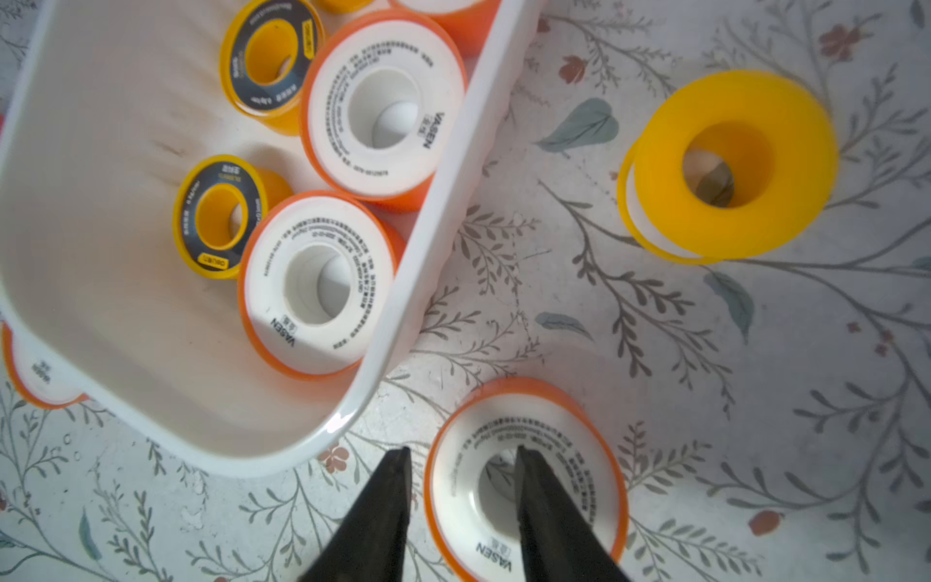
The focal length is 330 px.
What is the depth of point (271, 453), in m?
0.104
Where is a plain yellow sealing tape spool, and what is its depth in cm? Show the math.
Position in the image: (745, 116)
Edges: (711, 75), (740, 257)
Size in the image = √((740 - 711)² + (257 - 75)²) = 184 px
Physical size ≈ 5.7 cm
Depth = focal length · physical size / size in the image = 330 · 5.7 / 184 = 10.2 cm
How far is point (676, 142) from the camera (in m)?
0.111
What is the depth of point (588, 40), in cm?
14.2
